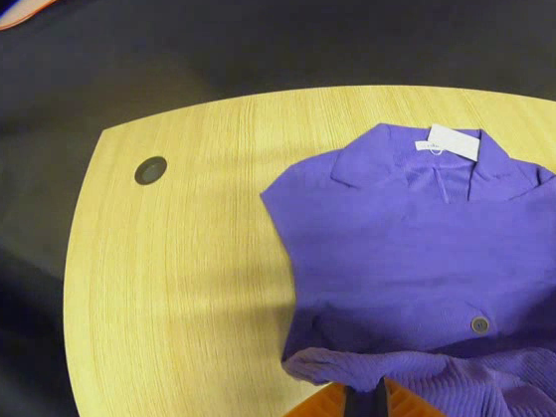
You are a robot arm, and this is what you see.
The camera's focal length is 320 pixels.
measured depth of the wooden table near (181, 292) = 39.4 centimetres
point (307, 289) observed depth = 35.4 centimetres
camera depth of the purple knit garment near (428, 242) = 36.3 centimetres
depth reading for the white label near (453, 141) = 43.9 centimetres
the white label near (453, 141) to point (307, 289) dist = 34.2 centimetres
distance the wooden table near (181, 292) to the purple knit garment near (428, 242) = 32.8 centimetres
